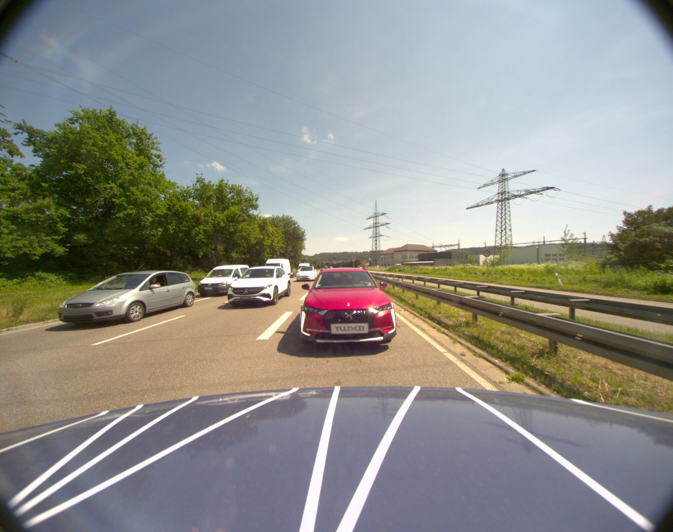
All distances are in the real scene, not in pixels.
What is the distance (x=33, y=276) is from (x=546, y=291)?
35.1m

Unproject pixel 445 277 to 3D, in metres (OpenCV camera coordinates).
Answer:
(15.40, 1.29, 33.74)

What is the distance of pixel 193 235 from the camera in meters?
19.9

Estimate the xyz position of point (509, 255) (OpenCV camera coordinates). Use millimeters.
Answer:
(28394, -2167, 39018)

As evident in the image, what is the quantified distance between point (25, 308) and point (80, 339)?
3.31 metres

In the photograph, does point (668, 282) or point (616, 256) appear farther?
point (616, 256)

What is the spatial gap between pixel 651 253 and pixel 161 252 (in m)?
46.7

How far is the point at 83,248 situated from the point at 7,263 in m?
3.92

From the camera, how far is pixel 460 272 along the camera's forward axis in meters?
34.7

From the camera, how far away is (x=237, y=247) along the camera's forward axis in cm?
2397

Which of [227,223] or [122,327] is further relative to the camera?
[227,223]

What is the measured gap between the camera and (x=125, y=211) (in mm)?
20855

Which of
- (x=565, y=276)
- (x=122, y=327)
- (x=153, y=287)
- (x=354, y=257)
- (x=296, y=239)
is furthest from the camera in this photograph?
(x=296, y=239)

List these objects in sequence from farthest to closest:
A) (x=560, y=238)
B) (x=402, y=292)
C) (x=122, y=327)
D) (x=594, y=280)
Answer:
1. (x=560, y=238)
2. (x=594, y=280)
3. (x=402, y=292)
4. (x=122, y=327)

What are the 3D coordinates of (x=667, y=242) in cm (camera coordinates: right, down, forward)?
(2440, -193, 1748)

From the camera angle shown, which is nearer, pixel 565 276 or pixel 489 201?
pixel 565 276

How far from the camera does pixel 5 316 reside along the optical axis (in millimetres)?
7240

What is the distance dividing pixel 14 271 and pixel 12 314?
1402 centimetres

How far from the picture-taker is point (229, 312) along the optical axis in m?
9.18

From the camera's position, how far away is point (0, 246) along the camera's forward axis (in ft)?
43.1

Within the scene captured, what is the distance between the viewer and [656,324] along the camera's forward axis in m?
4.38

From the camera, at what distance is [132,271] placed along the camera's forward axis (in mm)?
25249

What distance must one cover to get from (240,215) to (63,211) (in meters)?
11.5
